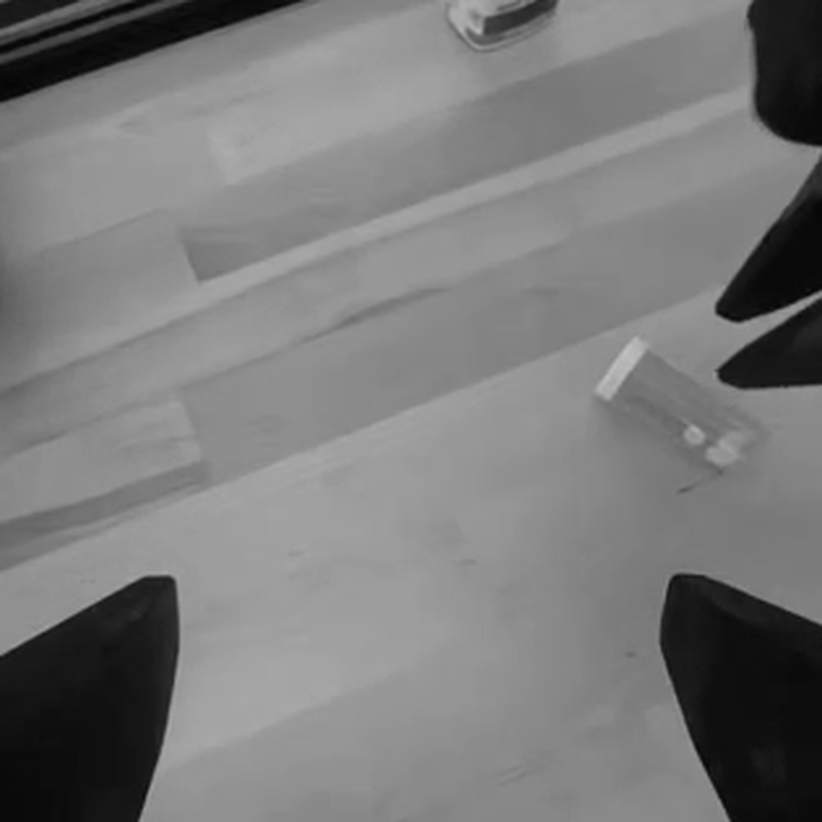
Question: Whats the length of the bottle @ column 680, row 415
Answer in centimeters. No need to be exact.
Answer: About 7 centimetres, I think.

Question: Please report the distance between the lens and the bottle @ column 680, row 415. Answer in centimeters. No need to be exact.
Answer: 34 centimetres, roughly.

